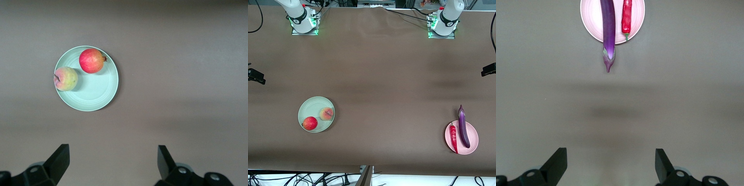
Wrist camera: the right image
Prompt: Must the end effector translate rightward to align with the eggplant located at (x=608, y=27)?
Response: no

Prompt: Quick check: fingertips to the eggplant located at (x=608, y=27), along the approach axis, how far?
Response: Roughly 30.0 centimetres.

